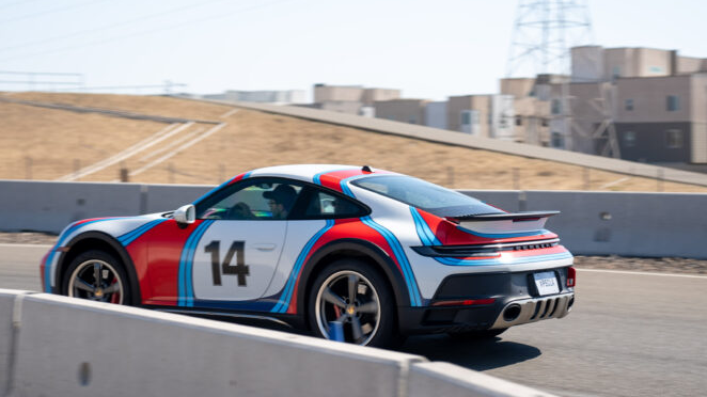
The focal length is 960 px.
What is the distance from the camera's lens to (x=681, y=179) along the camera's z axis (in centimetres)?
3054

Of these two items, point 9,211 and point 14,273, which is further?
point 9,211

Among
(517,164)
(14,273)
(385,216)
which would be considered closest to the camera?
(385,216)

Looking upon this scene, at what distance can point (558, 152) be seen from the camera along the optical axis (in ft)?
123

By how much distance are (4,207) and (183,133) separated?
26496 millimetres

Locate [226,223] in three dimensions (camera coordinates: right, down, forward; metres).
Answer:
(-0.94, 0.19, 7.11)

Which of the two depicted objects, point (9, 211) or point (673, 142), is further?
point (673, 142)

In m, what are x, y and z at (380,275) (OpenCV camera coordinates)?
(0.18, 0.51, 6.31)

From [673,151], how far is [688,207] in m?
65.3

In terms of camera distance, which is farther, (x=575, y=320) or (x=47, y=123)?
(x=47, y=123)

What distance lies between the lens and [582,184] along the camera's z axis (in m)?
28.5

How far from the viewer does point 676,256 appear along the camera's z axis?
509 inches

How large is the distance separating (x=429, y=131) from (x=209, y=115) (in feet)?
41.9

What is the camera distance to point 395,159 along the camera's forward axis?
34.8 m

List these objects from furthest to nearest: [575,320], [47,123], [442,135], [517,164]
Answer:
[47,123] → [442,135] → [517,164] → [575,320]

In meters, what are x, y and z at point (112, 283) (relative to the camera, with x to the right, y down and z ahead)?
(-1.93, 0.68, 7.65)

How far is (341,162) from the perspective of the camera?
35.0 metres

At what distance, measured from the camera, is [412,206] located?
6561 mm

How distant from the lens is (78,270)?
25.5 feet

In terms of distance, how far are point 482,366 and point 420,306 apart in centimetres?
84

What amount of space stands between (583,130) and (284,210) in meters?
73.2

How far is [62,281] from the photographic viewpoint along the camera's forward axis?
7816 millimetres

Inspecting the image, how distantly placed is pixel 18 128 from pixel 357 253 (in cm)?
4336
